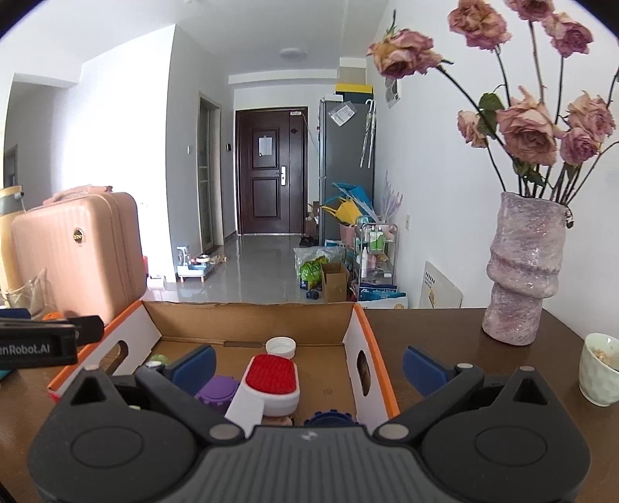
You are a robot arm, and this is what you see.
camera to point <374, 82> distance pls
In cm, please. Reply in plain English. The picture puts point <374, 82> at a depth of 242 cm.
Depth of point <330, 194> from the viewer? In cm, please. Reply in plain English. In camera coordinates, point <330, 194> has a depth of 281 cm.
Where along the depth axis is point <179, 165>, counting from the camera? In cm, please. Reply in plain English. The camera sees point <179, 165> at a depth of 262 cm.
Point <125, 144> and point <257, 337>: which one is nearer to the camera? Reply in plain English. In the comparison between point <125, 144> and point <257, 337>, the closer to the camera is point <257, 337>.
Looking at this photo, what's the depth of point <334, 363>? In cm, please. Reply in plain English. The distance between the lens and point <334, 363> is 37 cm.
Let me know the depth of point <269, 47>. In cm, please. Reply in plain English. The distance between the lens and point <269, 47> is 268 cm.
